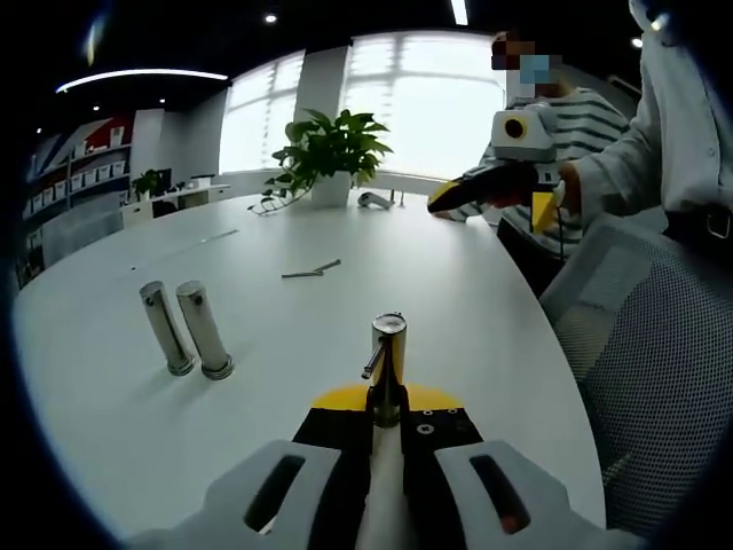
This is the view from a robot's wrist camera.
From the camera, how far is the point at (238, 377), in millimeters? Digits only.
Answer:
131
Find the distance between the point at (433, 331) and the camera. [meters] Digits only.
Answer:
0.208
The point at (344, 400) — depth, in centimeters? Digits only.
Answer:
8.9
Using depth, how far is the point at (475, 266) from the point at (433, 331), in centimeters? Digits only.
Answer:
21.5
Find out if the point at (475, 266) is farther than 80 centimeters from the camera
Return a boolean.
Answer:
False
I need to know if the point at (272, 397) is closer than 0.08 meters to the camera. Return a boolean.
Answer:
False
